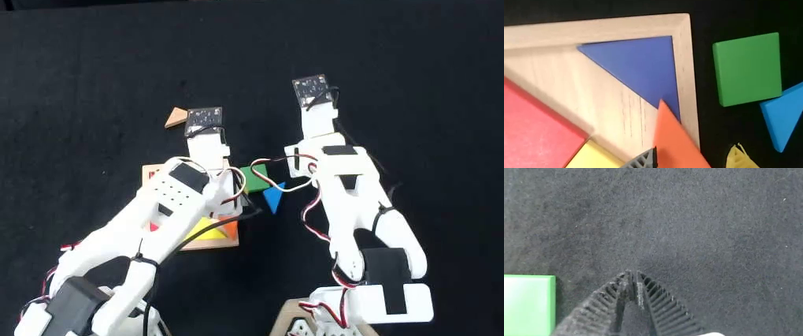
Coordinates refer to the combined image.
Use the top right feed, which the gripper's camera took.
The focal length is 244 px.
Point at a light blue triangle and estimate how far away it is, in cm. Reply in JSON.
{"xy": [787, 114], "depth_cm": 14.9}
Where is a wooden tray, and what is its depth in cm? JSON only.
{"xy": [612, 27], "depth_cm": 12.7}
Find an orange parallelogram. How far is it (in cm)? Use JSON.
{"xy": [679, 159], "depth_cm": 14.8}
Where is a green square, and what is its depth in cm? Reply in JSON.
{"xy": [747, 68], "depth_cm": 13.7}
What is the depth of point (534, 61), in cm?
13.1
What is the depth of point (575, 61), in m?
0.13
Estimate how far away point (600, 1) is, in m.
0.13
